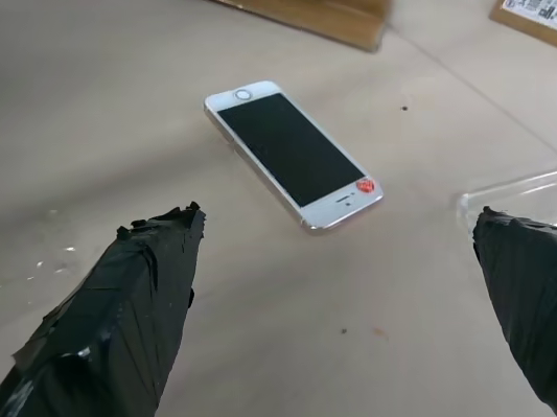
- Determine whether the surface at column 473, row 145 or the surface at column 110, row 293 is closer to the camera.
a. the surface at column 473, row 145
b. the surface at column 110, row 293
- b.
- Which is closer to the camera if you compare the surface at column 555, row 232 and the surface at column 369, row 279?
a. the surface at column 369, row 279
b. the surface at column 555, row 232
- b.
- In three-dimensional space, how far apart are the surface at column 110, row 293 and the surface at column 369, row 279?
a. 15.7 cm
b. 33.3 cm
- a.
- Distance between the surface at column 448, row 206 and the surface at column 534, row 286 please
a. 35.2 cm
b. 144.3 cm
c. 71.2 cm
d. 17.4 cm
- d.
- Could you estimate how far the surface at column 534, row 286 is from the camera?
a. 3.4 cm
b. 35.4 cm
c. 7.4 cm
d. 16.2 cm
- c.
